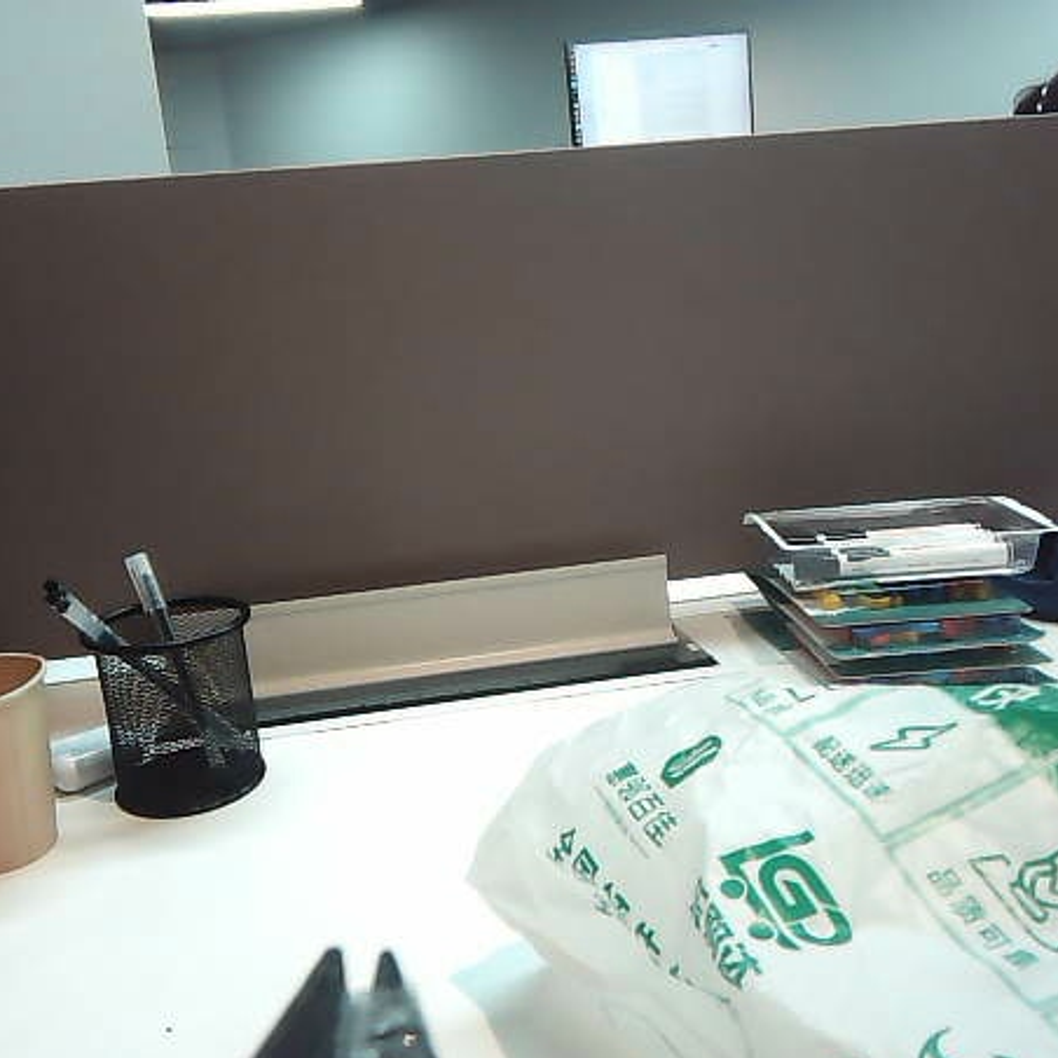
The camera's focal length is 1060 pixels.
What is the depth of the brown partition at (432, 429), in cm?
74.1
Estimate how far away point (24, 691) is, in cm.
51.2
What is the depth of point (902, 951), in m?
0.241
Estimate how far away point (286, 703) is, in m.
0.718
